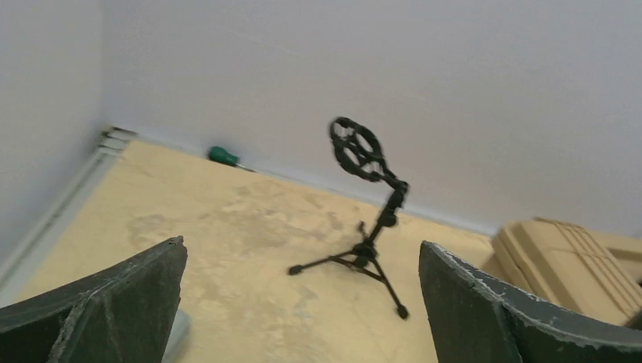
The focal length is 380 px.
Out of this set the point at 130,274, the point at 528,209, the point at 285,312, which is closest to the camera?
the point at 130,274

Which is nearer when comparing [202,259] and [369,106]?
[202,259]

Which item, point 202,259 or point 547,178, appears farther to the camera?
point 547,178

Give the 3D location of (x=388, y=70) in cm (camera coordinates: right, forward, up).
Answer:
(11.3, 64.7, 18.6)

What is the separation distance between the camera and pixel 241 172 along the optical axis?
2.404ft

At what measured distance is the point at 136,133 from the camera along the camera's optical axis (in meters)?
0.734

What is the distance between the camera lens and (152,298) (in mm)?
116

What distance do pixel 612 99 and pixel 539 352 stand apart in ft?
2.574

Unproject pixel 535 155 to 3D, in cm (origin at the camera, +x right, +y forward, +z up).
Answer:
(42.0, 74.5, 5.1)

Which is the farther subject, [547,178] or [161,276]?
[547,178]

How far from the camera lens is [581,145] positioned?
0.728 meters

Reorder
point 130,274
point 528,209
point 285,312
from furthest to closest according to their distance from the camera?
point 528,209
point 285,312
point 130,274

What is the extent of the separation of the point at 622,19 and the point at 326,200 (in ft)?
1.848

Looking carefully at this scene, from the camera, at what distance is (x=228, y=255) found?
581 mm

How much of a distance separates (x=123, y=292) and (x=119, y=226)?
52.0 cm

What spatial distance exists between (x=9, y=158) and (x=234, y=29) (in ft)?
1.169

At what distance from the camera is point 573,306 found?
0.434 m

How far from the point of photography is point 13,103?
453 millimetres

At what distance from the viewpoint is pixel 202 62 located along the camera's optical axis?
25.50 inches

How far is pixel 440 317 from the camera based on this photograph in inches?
4.68

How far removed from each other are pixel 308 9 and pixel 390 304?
0.481 meters

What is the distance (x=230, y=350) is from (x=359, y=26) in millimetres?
504

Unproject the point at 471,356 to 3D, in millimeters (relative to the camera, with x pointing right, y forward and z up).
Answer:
(38, 95, -44)
